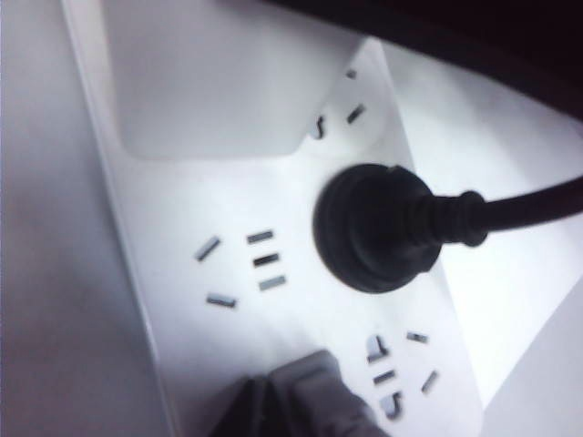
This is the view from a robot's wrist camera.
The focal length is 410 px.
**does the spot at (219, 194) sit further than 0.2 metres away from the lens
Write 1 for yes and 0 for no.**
0

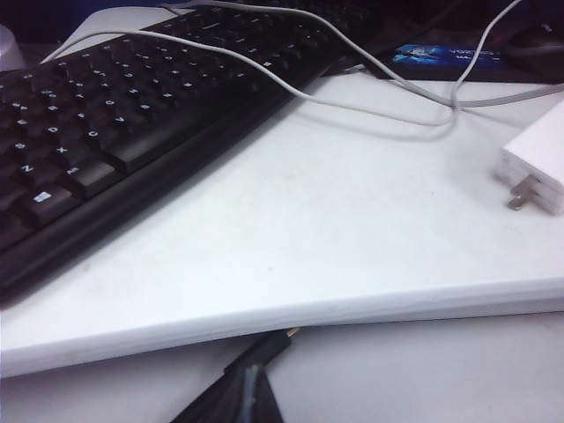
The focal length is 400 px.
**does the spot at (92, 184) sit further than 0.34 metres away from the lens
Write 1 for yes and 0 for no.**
0

